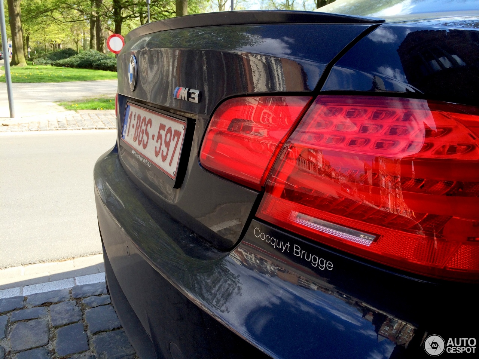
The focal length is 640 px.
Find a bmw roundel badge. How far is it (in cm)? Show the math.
Position in the image: (132, 72)
Endpoints: (132, 90), (133, 55)
Size in pixels = √((133 - 132)² + (90 - 55)²) = 35 px
Physical size ≈ 8.2 cm
Distance from the camera = focal length × physical size / size in pixels = 640 × 8.2 / 35 = 149.9 cm
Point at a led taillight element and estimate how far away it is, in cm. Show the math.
Position in the image: (249, 136)
Endpoints: (211, 171), (309, 97)
Size in pixels = √((309 - 211)² + (171 - 97)²) = 123 px
Physical size ≈ 21.2 cm
Distance from the camera = focal length × physical size / size in pixels = 640 × 21.2 / 123 = 110.3 cm
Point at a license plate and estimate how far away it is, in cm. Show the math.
Position in the image: (153, 138)
Endpoints: (127, 104), (177, 168)
Size in pixels = √((177 - 127)² + (168 - 104)²) = 81 px
Physical size ≈ 18.2 cm
Distance from the camera = focal length × physical size / size in pixels = 640 × 18.2 / 81 = 143.8 cm
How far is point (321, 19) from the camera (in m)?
1.086
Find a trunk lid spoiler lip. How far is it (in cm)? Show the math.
Position in the image: (247, 20)
Endpoints: (125, 37), (383, 20)
Size in pixels = √((383 - 125)² + (37 - 20)²) = 259 px
Physical size ≈ 48.1 cm
Distance from the camera = focal length × physical size / size in pixels = 640 × 48.1 / 259 = 118.9 cm
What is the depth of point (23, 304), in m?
1.896
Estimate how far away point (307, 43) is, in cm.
105.6
